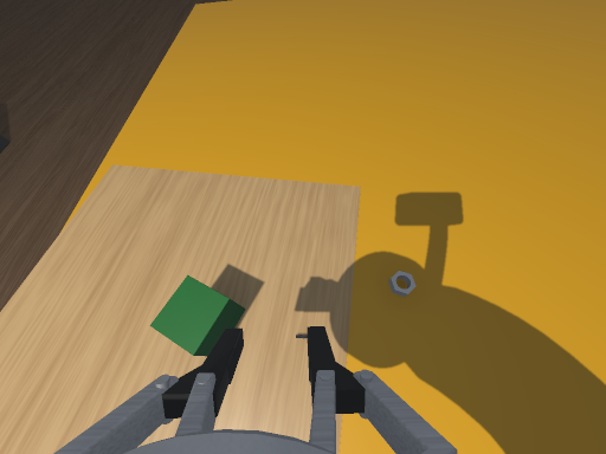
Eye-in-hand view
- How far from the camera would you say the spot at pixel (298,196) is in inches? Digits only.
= 11.1
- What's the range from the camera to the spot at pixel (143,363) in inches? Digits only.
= 8.1
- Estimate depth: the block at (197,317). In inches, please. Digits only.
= 7.0
